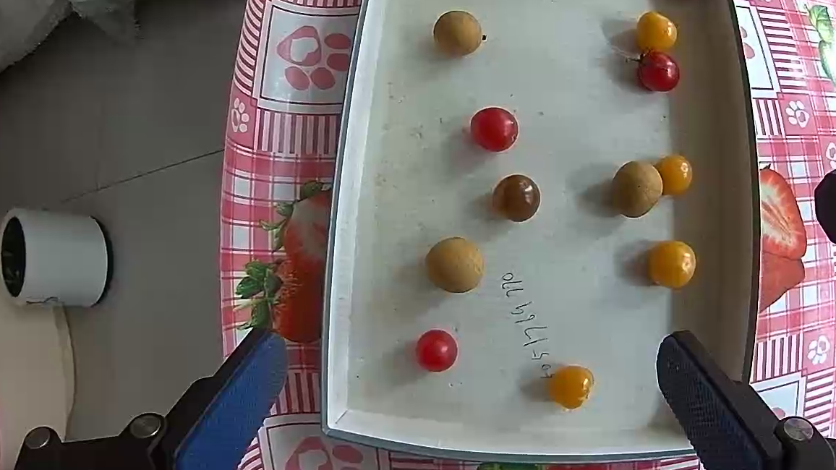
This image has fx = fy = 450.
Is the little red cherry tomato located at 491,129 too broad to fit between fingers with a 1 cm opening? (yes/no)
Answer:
yes
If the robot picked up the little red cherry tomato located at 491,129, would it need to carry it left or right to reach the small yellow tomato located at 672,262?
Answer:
right
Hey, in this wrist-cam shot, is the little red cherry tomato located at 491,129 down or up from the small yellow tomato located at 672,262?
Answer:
up
